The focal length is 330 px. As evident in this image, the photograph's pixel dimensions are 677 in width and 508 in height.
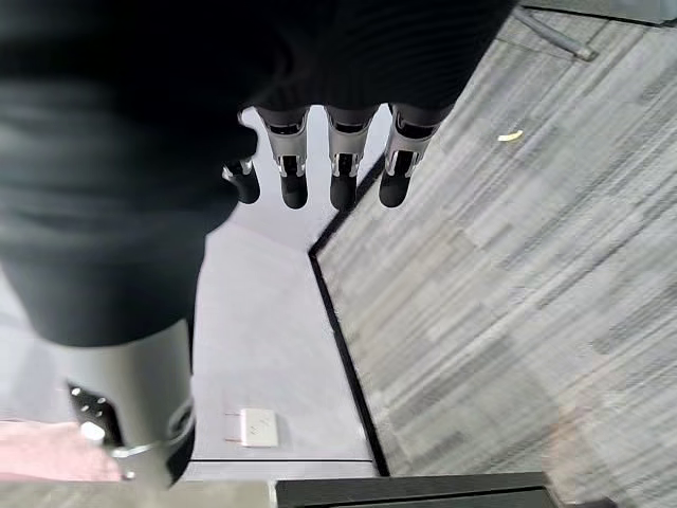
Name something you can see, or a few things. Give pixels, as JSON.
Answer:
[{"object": "dark baseboard", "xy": [342, 340]}]

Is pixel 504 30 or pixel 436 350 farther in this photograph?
pixel 504 30

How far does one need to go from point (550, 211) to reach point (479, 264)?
18.6cm

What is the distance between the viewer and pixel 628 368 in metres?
0.55

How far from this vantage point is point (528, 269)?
73.2 cm

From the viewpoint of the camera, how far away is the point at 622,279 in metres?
0.59

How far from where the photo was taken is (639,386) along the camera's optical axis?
52.8 centimetres

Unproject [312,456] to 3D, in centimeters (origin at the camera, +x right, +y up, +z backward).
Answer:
(-2.0, -43.8, -79.5)

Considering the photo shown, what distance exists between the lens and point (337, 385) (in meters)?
1.00

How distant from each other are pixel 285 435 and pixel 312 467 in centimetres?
9.4

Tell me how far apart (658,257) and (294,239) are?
44.79 inches

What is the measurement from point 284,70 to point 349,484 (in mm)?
285

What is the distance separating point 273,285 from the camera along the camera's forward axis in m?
1.18

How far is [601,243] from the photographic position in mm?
634

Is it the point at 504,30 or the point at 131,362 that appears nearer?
the point at 131,362

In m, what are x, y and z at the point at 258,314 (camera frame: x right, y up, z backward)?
(-0.194, -0.134, -1.037)

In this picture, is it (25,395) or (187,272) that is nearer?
(187,272)

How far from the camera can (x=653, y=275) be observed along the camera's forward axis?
1.822 feet
